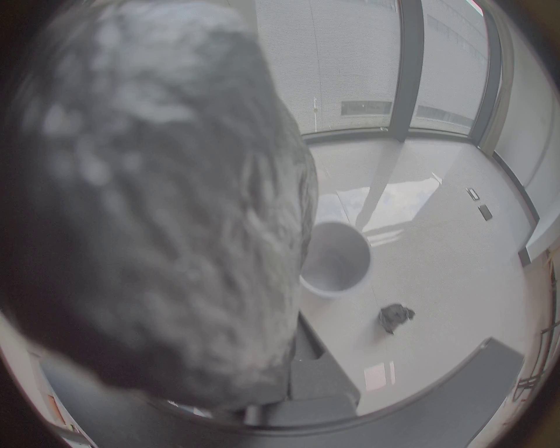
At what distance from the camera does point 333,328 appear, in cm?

47.2

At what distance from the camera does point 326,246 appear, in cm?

54.6

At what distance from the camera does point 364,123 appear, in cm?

102.7

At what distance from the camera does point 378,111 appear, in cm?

92.8

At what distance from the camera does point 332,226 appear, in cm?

45.1

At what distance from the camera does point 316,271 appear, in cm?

58.7

